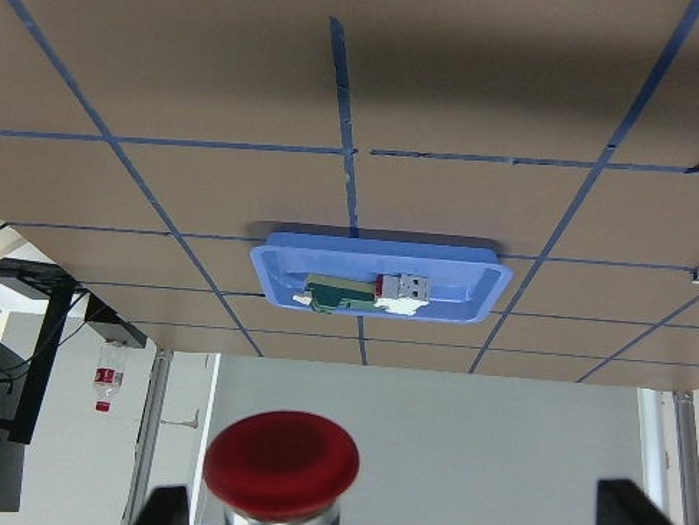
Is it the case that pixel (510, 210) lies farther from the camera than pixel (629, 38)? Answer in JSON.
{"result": true}
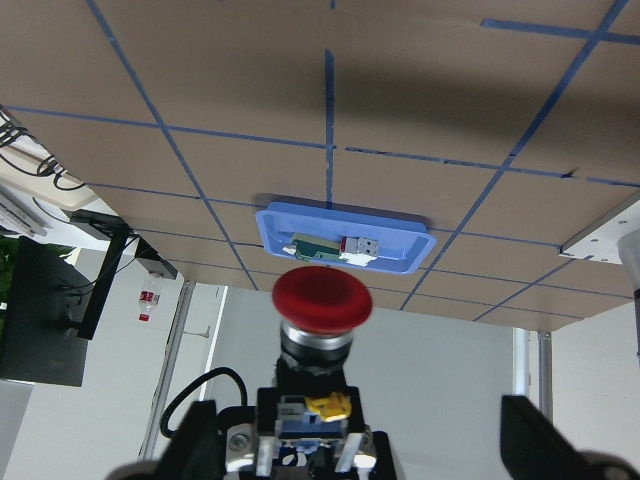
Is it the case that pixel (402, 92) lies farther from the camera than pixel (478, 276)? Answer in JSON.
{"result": false}
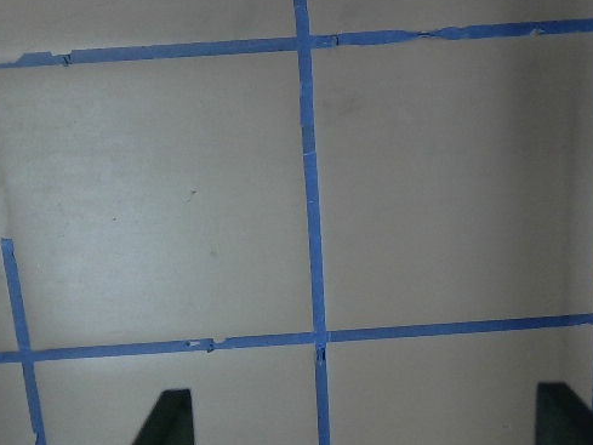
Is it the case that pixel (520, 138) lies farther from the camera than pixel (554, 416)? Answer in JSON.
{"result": true}
